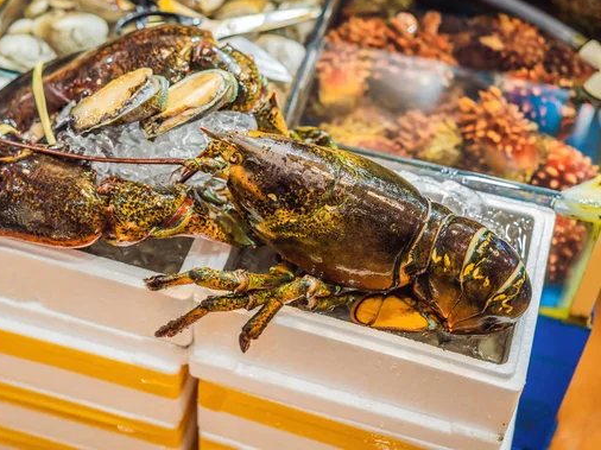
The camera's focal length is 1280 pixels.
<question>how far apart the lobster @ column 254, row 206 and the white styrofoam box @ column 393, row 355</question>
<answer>around 171 mm</answer>
